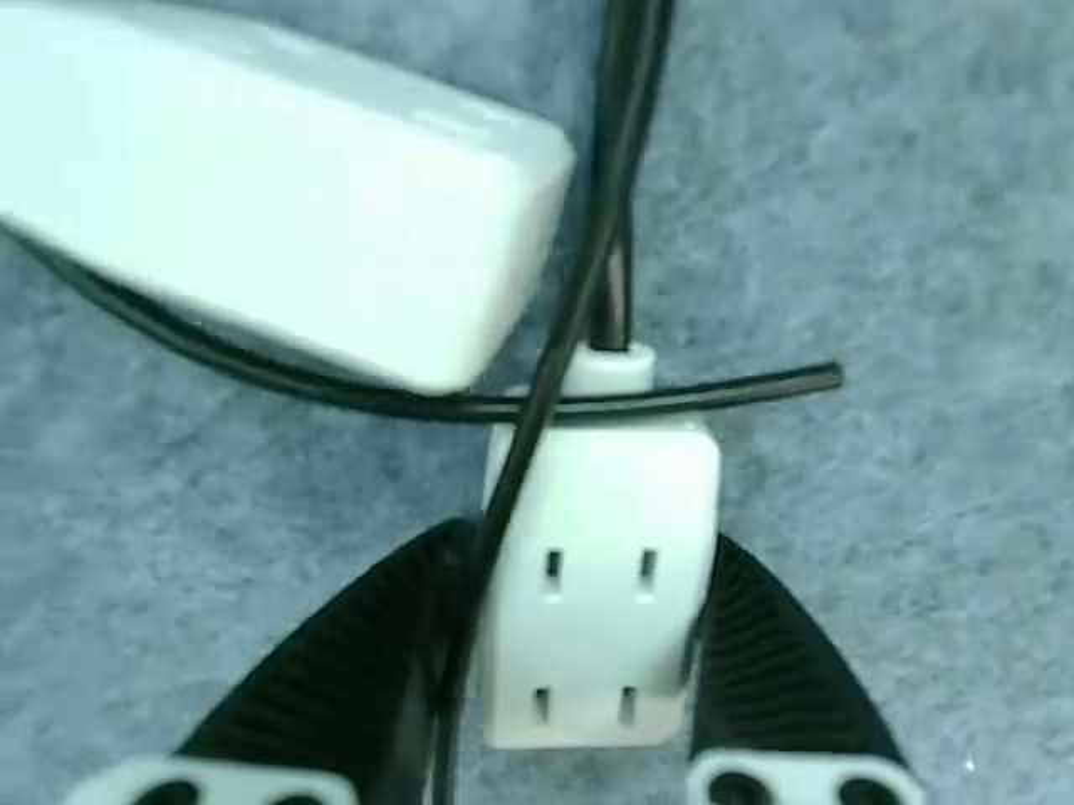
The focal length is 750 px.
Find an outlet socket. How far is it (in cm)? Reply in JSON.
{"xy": [596, 572], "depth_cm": 10.2}
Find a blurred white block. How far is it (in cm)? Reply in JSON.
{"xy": [287, 202], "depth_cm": 6.9}
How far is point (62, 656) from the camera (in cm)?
12.8
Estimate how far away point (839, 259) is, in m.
0.100
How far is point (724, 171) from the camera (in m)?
0.097
